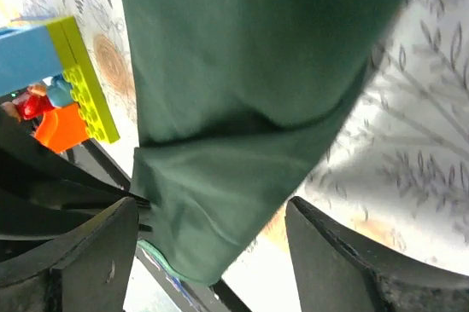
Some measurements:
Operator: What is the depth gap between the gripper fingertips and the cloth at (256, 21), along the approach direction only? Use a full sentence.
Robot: The forward offset of the cloth at (256, 21) from the gripper's fingertips along the approach axis is 28 mm.
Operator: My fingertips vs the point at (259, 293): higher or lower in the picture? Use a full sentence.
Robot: The fingertips are higher in the picture.
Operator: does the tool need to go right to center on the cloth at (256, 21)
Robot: Yes.
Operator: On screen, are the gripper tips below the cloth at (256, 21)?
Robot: Yes.
